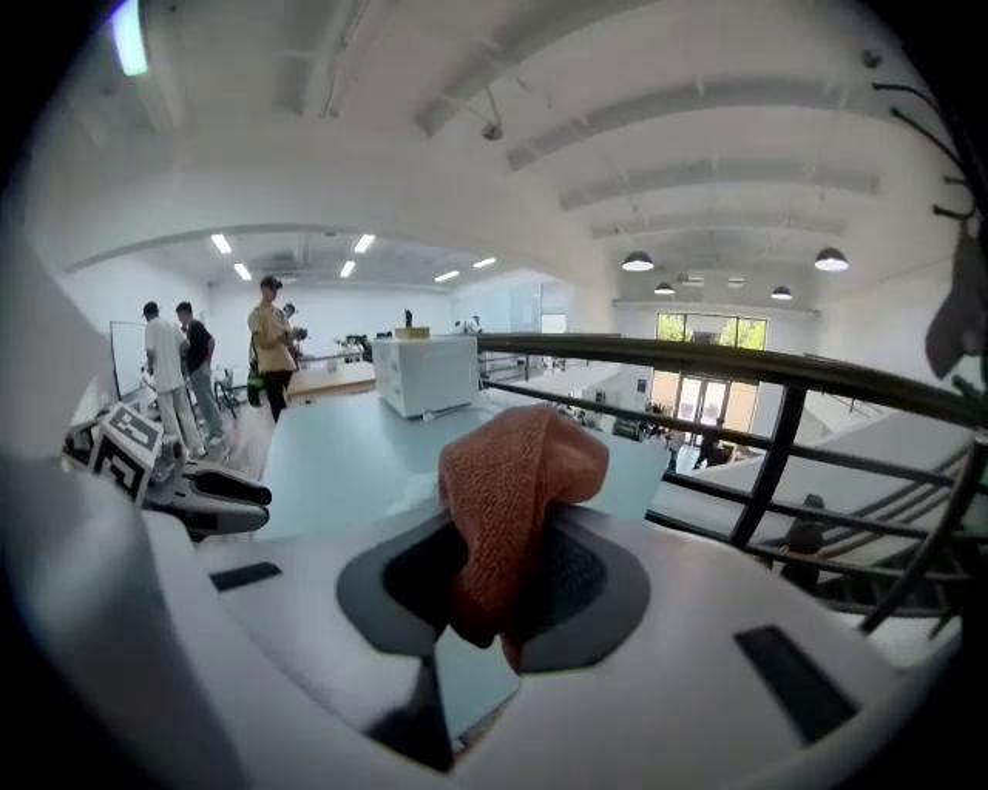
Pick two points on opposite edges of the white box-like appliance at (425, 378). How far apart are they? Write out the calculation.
Actual size ≈ 23.6 cm
Edge pixels: (424, 339), (427, 410)
Size in pixels = √((427 - 424)² + (410 - 339)²) = 71 px
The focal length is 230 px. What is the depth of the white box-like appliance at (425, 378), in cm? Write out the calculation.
Distance from the camera = focal length × actual size / size in pixels = 230 × 23.6 / 71 = 76.5 cm
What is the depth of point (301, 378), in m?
1.581
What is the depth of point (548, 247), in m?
3.959
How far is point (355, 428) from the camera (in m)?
0.691
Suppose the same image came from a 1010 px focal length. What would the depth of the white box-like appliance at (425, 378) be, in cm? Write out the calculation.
Distance from the camera = focal length × actual size / size in pixels = 1010 × 23.6 / 71 = 335.7 cm
